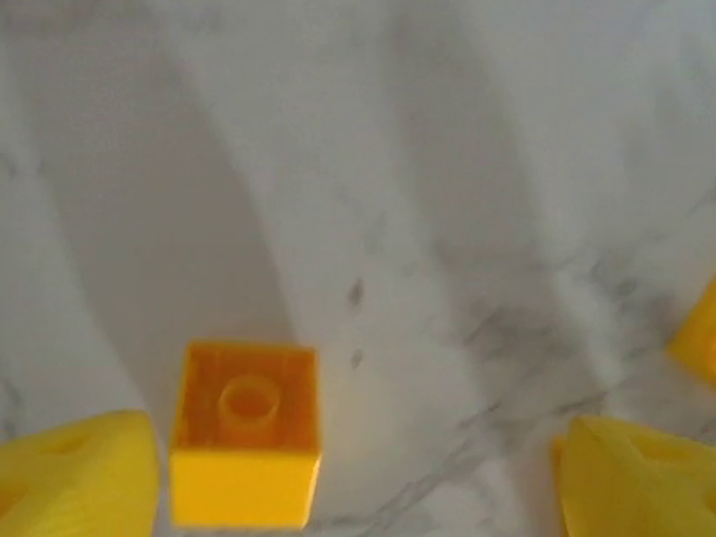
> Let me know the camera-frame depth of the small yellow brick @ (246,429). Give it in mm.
About 143 mm
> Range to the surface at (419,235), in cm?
About 17.6 cm
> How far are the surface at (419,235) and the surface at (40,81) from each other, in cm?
About 10.4 cm
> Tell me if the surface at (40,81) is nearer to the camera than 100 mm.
Nope
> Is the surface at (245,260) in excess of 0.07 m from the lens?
Yep
